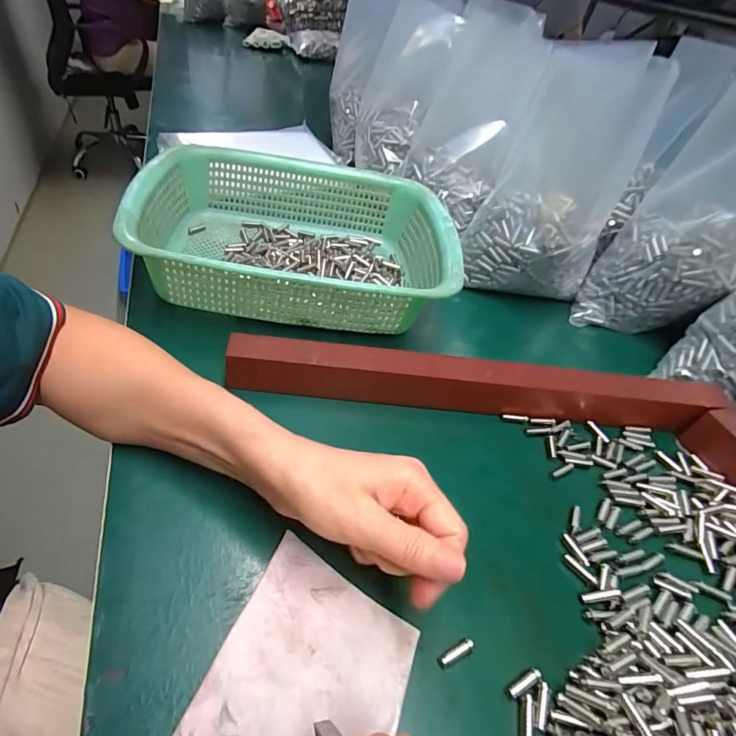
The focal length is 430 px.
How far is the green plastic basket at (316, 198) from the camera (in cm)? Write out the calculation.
Opposite edges: (116, 213), (463, 270)
True span ≈ 34.6 cm
Span in pixels = √((463 − 116)² + (270 − 213)²) = 352 px
Distance = focal length × true span ÷ span in pixels = 430 × 34.6 ÷ 352 = 42.3 cm
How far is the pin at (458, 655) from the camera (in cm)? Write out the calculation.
Opposite edges: (439, 665), (473, 641)
True span ≈ 2.2 cm
Span in pixels = √((473 − 439)² + (665 − 641)²) = 42 px
Distance = focal length × true span ÷ span in pixels = 430 × 2.2 ÷ 42 = 22.5 cm
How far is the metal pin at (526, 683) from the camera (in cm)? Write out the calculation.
Opposite edges: (509, 695), (540, 671)
True span ≈ 2.1 cm
Span in pixels = √((540 − 509)² + (695 − 671)²) = 39 px
Distance = focal length × true span ÷ span in pixels = 430 × 2.1 ÷ 39 = 23.2 cm
